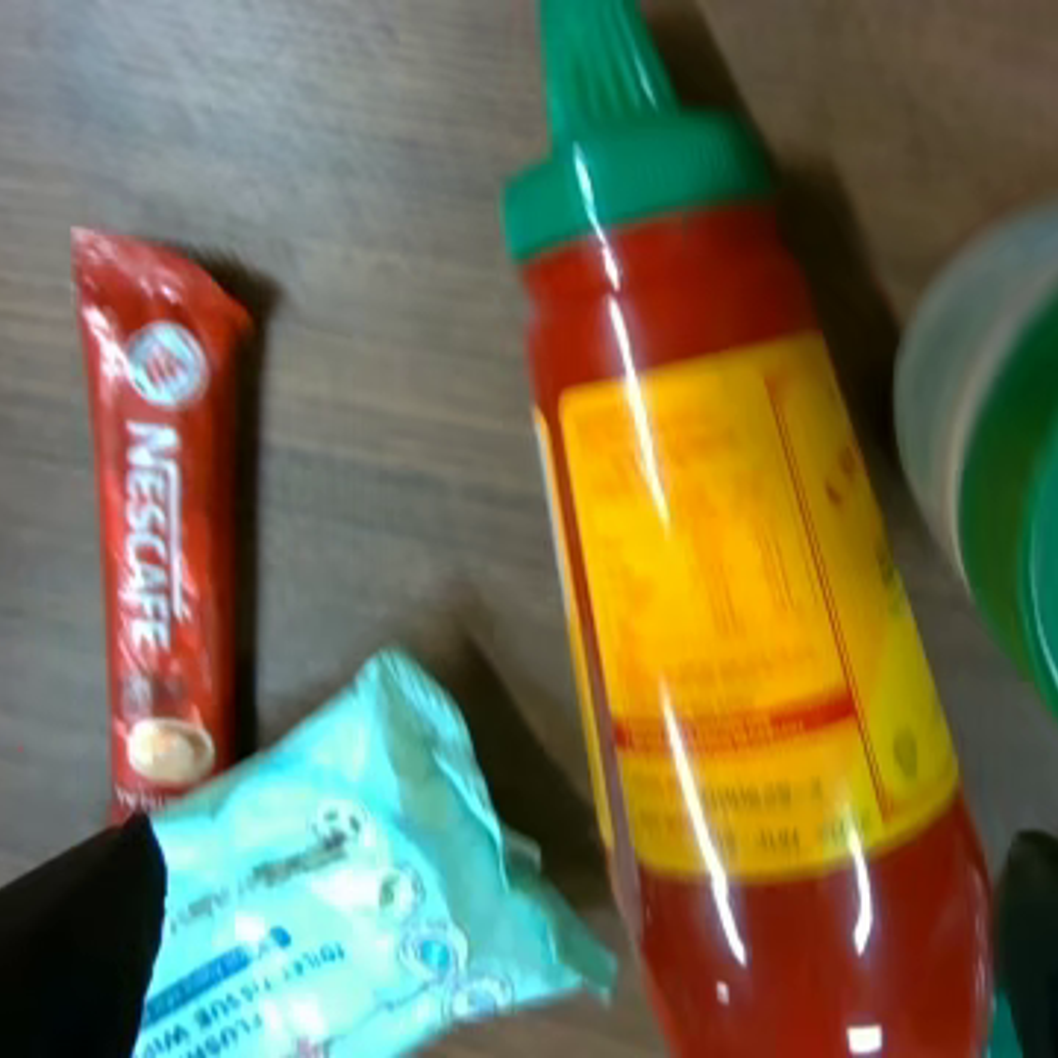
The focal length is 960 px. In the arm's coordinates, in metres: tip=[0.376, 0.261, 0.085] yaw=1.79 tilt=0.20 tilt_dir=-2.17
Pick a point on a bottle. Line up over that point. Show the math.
Bottle: pixel (786, 827)
Spot straight below the gripper: (622, 683)
Gap right in the picture ≈ 0.024 m
Gap up in the picture ≈ -0.017 m
Picture right, in the arm's axes = (cos(yaw), sin(yaw)) = (cos(1.79), sin(1.79)) = (-0.217, 0.976)
Picture up, in the arm's axes = (-sin(yaw), cos(yaw)) = (-0.976, -0.217)
Move = gap right · picture right + gap up · picture up = 0.024 · (-0.217, 0.976) + (-0.017) · (-0.976, -0.217) = (0.011, 0.027) m
Goal = tip + move = (0.376, 0.261) + (0.011, 0.027) = (0.387, 0.288) m
Length of the move = √(0.011² + 0.027²) = 0.029 m
Lined up to begin with (within 0.02 m)? 0.029 ≥ 0.02, so no
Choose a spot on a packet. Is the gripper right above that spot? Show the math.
Packet: pixel (368, 927)
Spot straight below the gripper: (622, 683)
Gap right in the picture ≈ -0.049 m
Gap up in the picture ≈ -0.065 m
Picture right, in the arm's axes = (cos(yaw), sin(yaw)) = (cos(1.79), sin(1.79)) = (-0.217, 0.976)
Picture up, in the arm's axes = (-sin(yaw), cos(yaw)) = (-0.976, -0.217)
Move = gap right · picture right + gap up · picture up = -0.049 · (-0.217, 0.976) + (-0.065) · (-0.976, -0.217) = (0.074, -0.034) m
Goal = tip + move = (0.376, 0.261) + (0.074, -0.034) = (0.450, 0.227) m
Length of the move = √(0.074² + (-0.034)²) = 0.081 m
Lined up (within 0.02 m)? 0.081 ≥ 0.02, so no
